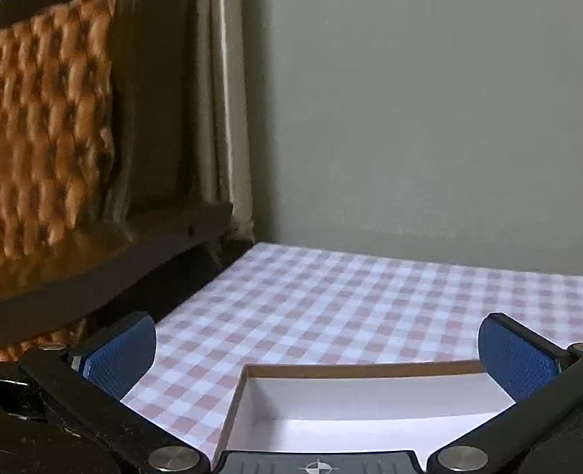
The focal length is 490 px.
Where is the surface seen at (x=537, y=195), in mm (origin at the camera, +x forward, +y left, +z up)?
(540, -295, 46)

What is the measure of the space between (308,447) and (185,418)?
0.302 feet

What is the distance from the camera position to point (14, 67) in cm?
61.3

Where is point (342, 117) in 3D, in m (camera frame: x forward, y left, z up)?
(0.623, -0.066, 0.154)

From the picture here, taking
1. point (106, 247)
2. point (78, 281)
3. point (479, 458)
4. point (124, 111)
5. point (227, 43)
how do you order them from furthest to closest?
1. point (227, 43)
2. point (124, 111)
3. point (106, 247)
4. point (78, 281)
5. point (479, 458)

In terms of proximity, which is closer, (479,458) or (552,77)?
(479,458)

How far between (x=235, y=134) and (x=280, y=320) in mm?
284

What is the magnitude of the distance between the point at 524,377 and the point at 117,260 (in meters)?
0.420

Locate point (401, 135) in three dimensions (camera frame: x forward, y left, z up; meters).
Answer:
(0.595, -0.137, 0.126)

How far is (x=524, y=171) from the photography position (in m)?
0.539

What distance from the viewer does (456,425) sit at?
300mm

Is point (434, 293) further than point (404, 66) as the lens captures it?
No

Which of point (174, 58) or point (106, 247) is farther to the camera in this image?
point (174, 58)

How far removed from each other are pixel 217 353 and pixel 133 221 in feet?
0.688

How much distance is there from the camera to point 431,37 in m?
0.540

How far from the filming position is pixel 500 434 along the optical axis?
0.067 meters

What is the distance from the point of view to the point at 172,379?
377mm

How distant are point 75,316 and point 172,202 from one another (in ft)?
0.765

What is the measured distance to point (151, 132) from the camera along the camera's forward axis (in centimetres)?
57.1

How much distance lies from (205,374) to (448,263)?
368mm

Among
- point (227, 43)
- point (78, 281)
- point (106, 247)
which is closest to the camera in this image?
point (78, 281)

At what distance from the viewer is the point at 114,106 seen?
0.548 m

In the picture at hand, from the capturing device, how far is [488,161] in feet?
1.824
